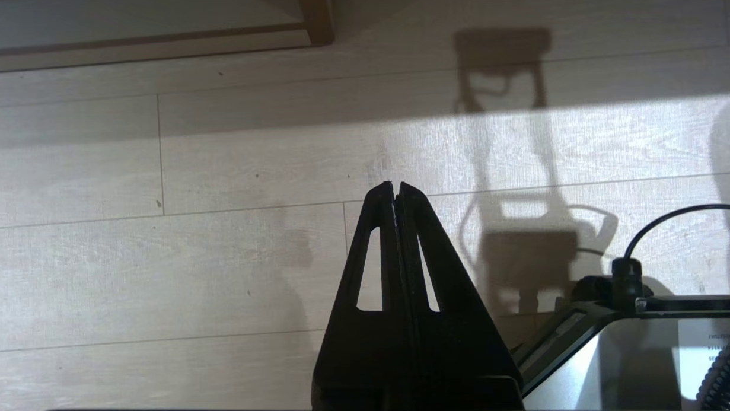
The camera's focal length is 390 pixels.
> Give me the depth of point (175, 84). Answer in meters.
0.614 meters.
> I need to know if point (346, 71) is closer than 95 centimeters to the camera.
Yes.
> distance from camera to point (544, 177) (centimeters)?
60.1 centimeters.
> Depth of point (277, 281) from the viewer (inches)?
23.7 inches.
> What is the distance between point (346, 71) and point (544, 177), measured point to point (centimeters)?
34.9 centimeters.
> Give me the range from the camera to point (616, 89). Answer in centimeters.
60.3 centimeters.
